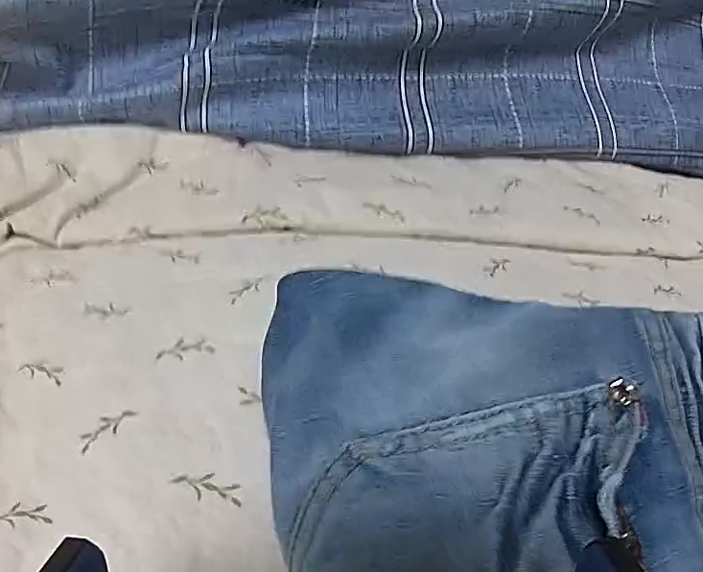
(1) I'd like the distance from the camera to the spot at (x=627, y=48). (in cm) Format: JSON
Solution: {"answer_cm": 44.0}
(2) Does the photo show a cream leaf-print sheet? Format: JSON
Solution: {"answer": true}
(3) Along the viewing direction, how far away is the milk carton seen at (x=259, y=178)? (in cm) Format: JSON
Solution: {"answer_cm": null}
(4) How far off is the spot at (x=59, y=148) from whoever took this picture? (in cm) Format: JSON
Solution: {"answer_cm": 35.1}
